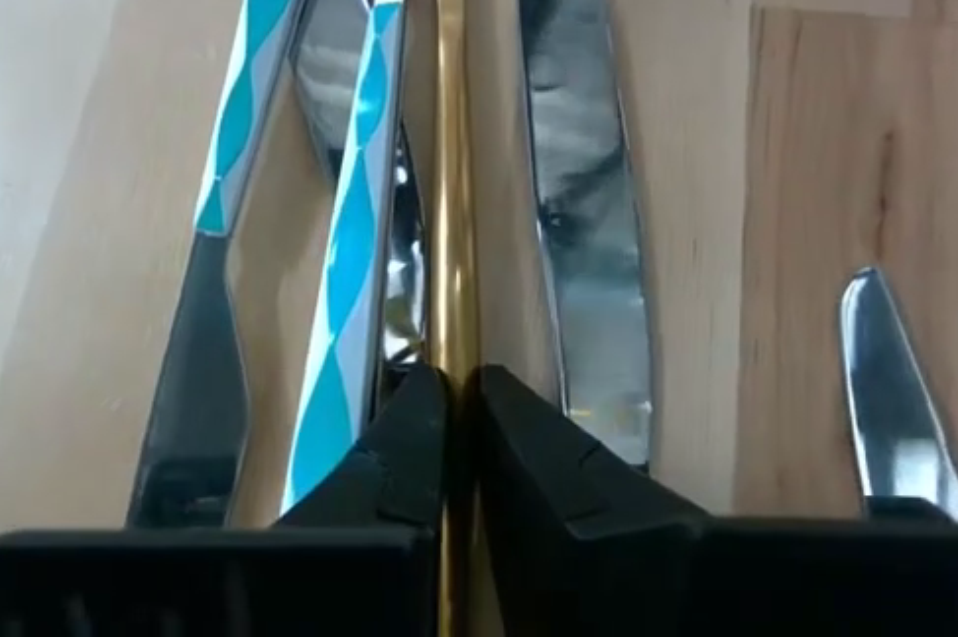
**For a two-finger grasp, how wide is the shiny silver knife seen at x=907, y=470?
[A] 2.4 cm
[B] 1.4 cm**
[B] 1.4 cm

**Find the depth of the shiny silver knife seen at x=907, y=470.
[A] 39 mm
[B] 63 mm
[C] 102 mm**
[C] 102 mm

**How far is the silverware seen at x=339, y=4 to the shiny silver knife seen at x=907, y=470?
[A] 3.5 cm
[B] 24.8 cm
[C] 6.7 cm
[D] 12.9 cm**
[D] 12.9 cm

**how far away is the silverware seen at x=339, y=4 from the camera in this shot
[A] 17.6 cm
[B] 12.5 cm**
[B] 12.5 cm

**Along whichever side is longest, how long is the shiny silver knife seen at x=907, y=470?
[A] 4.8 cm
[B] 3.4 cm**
[B] 3.4 cm

